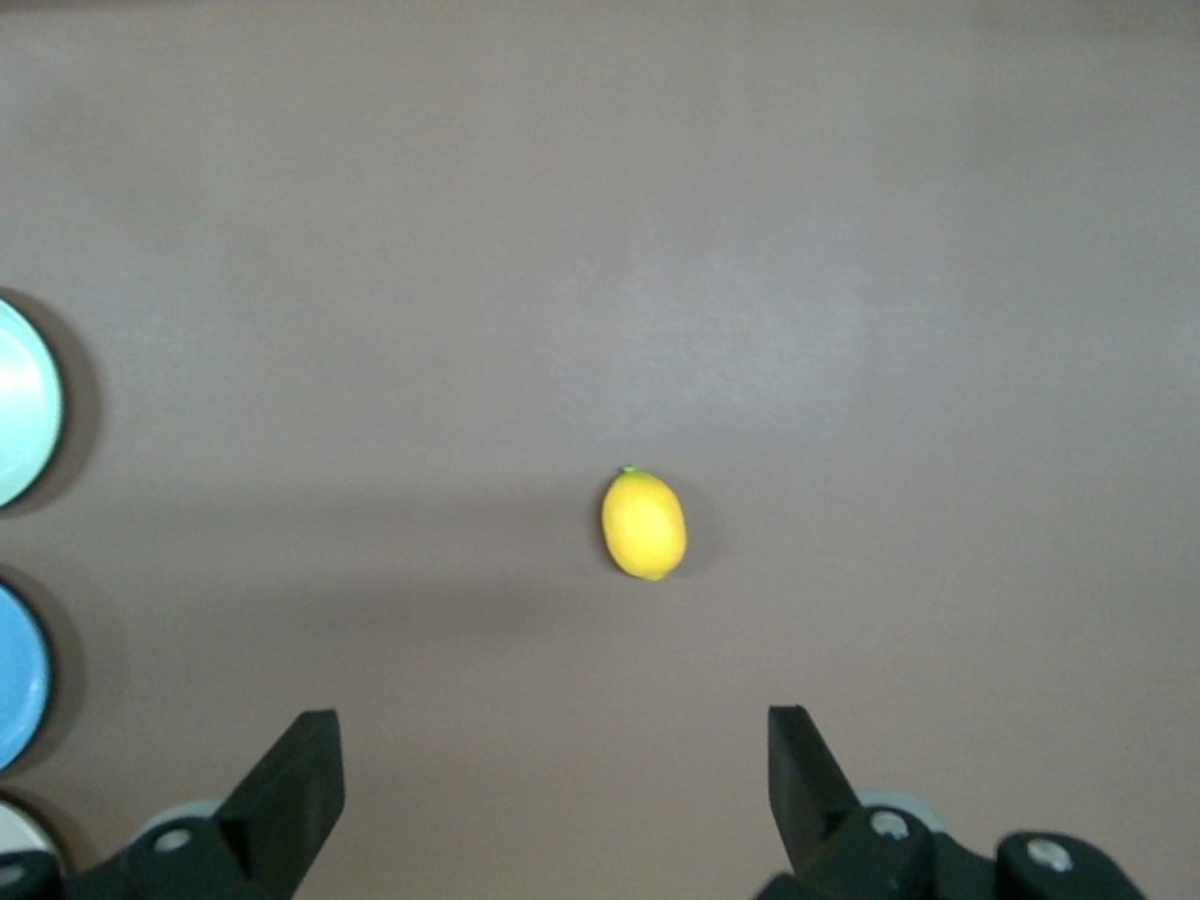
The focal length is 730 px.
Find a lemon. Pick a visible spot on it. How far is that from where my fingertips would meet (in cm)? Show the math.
Where the fingertips would meet: at (557, 717), depth ≈ 16.4 cm
Lemon: at (640, 510), depth ≈ 55.1 cm
Ahead = object depth − fingertip depth = 55.1 − 16.4 = 38.7 cm
Right of the fingertips ≈ 3.8 cm
Down from the fingertips ≈ -1.6 cm
Straight-line distance = √(ahead² + right² + down²) = √(38.7² + 3.8² + (-1.6)²) = 38.9 cm
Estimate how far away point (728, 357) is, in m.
0.596
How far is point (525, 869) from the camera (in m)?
0.621
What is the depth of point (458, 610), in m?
0.610
